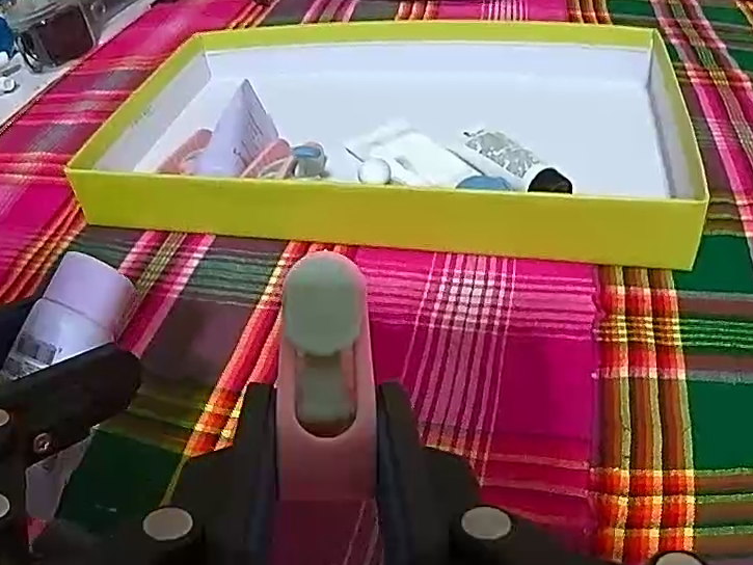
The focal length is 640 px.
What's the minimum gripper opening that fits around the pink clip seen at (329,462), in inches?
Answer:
Around 0.7 in across.
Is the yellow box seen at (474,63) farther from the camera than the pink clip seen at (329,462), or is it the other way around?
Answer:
It would be the yellow box.
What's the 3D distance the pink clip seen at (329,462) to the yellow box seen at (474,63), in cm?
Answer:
Looks like 29.1 cm.
